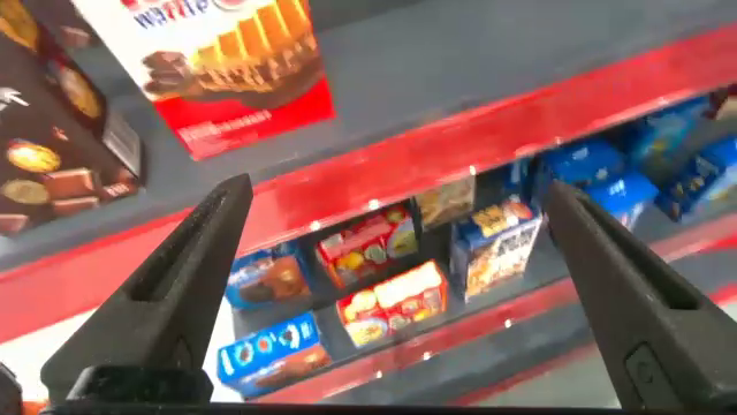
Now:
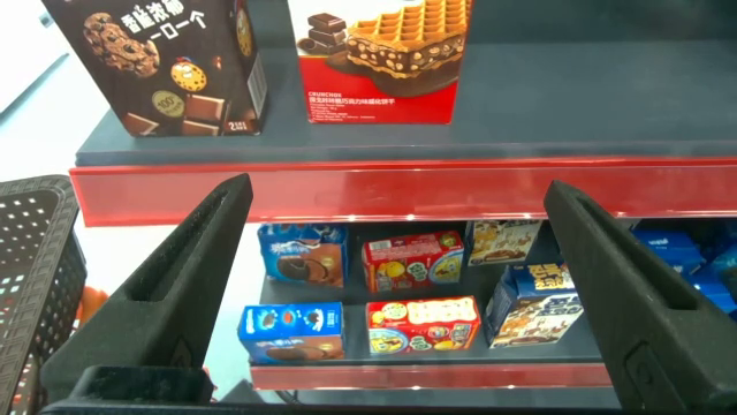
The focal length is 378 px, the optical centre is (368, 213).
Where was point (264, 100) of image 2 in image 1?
[138, 152]
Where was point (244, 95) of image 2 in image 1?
[108, 156]
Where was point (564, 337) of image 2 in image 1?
[527, 268]
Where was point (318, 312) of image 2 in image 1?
[291, 329]
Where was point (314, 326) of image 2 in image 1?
[292, 344]
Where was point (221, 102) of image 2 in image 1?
[85, 171]
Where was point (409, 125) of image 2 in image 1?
[296, 131]
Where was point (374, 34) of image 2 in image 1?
[219, 57]
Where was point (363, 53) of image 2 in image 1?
[216, 79]
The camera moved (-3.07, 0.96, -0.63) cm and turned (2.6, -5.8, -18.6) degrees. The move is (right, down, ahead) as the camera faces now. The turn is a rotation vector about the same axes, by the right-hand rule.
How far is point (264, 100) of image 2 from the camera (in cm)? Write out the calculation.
Same point in image 1: (138, 152)
Lens distortion: small
With the camera's turn undone = (138, 152) rotated by (-2.6, 5.8, 18.6) degrees = (215, 112)
Parallax in x = 215 - 264 = -49 px
Pixels from centre = 215 - 368 = -153 px
Depth = (focal length * move right - pixels from centre * move ahead) / parallax = (378 * (-3.07) - (-153) * (-0.63)) / (-49) = (-1160.46 - 96.39) / (-49) = -1256.85 / (-49) = 25.6 cm
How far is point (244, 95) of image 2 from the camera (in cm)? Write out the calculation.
Same point in image 1: (108, 156)
Lens distortion: small
With the camera's turn undone = (108, 156) rotated by (-2.6, 5.8, 18.6) degrees = (189, 107)
Parallax in x = 189 - 244 = -55 px
Pixels from centre = 189 - 368 = -179 px
Depth = (focal length * move right - pixels from centre * move ahead) / parallax = (378 * (-3.07) - (-179) * (-0.63)) / (-55) = (-1160.46 - 112.77) / (-55) = -1273.23 / (-55) = 23.1 cm
